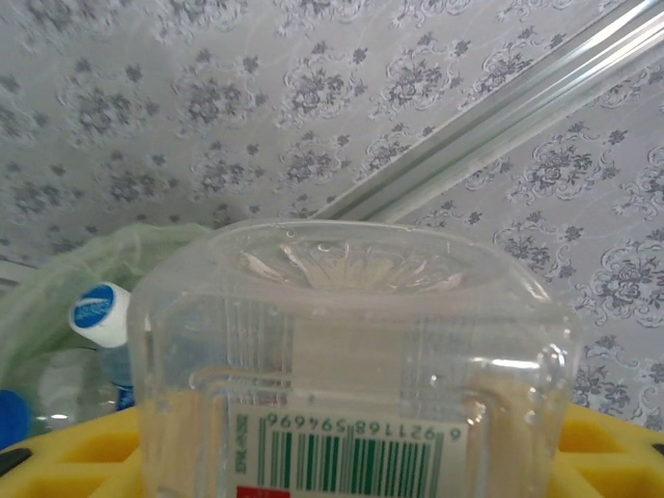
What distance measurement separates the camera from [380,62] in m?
0.332

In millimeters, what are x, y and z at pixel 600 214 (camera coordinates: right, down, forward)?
(212, -28, 319)

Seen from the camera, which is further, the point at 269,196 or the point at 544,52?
the point at 269,196

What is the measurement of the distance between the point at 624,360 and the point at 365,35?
30.3 cm

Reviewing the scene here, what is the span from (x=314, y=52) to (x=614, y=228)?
0.270 m

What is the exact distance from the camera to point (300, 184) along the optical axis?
43.4 cm

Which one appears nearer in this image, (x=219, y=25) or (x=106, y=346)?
(x=106, y=346)

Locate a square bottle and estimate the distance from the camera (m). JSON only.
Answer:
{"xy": [353, 354], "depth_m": 0.054}

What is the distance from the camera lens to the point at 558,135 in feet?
1.182

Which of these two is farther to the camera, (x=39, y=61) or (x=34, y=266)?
(x=34, y=266)

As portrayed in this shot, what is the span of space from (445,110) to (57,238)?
1.392ft

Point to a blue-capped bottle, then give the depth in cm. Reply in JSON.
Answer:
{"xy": [101, 311], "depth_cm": 20.6}

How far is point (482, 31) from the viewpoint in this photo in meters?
0.326

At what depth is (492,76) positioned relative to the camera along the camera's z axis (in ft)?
1.192

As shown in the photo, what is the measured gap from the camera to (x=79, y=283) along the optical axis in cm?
19.4

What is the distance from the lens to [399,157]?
0.426 meters

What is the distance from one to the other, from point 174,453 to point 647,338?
32.3 cm

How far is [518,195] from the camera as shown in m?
0.368

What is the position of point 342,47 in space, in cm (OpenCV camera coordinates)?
(0.7, -15.8, 31.5)

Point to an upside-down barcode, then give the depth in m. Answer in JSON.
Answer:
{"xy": [358, 462], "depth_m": 0.055}
